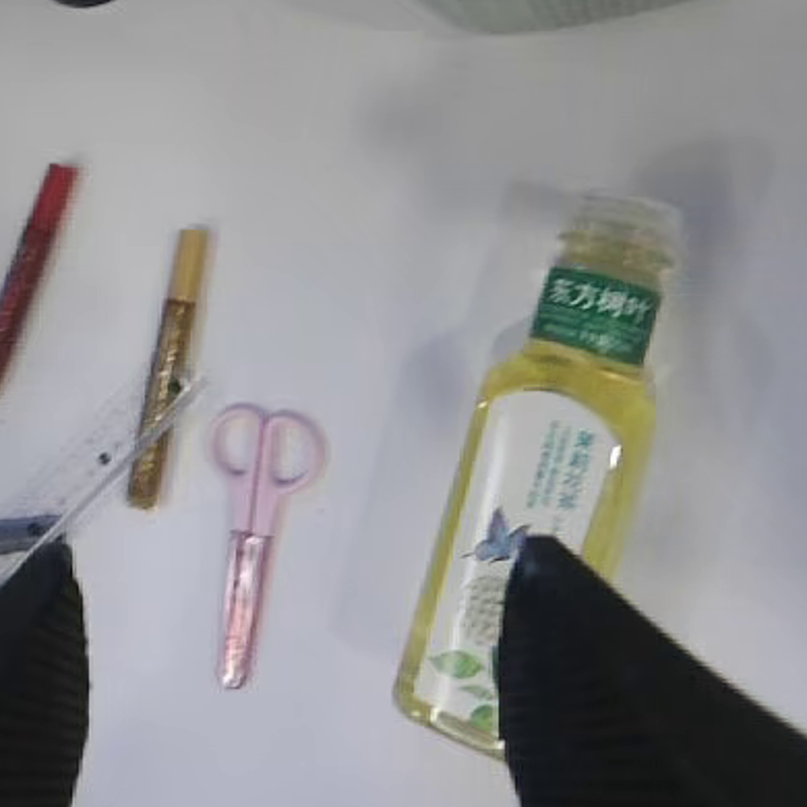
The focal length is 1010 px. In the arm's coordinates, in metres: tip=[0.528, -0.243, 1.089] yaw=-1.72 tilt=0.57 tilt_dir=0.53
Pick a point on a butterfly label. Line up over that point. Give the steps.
Butterfly label: at (547, 456)
Going straight down, the gripper lands at: (536, 435)
Offset right in the picture ≈ 0.004 m
Offset up in the picture ≈ -0.006 m
Picture right, in the arm's axes = (cos(yaw), sin(yaw)) = (cos(-1.72), sin(-1.72)) = (-0.149, -0.989)
Picture up, in the arm's axes = (-sin(yaw), cos(yaw)) = (0.989, -0.149)
Move = offset right × picture right + offset up × picture up = 0.004 × (-0.149, -0.989) + (-0.006) × (0.989, -0.149) = (-0.007, -0.003) m
Goal = tip + move = (0.528, -0.243) + (-0.007, -0.003) = (0.521, -0.246) m
Length of the move = √((-0.007)² + (-0.003)²) = 0.008 m
Lined up before the move (within 0.02 m)? 0.008 < 0.02, so yes
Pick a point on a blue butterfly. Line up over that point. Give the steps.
Blue butterfly: at (491, 549)
Going straight down, the gripper lands at: (536, 435)
Offset right in the picture ≈ -0.015 m
Offset up in the picture ≈ -0.039 m
Picture right, in the arm's axes = (cos(yaw), sin(yaw)) = (cos(-1.72), sin(-1.72)) = (-0.149, -0.989)
Picture up, in the arm's axes = (-sin(yaw), cos(yaw)) = (0.989, -0.149)
Move = offset right × picture right + offset up × picture up = -0.015 × (-0.149, -0.989) + (-0.039) × (0.989, -0.149) = (-0.036, 0.021) m
Goal = tip + move = (0.528, -0.243) + (-0.036, 0.021) = (0.492, -0.222) m
Length of the move = √((-0.036)² + 0.021²) = 0.042 m
Lined up before the move (within 0.02 m)? 0.042 ≥ 0.02, so no
